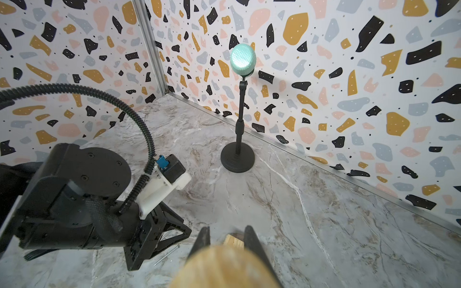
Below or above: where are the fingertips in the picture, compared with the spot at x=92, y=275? above
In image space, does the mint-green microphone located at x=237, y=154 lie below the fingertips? no
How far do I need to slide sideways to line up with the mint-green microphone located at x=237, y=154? 31 millimetres to the right
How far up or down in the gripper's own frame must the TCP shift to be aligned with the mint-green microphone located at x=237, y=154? 180 millimetres down
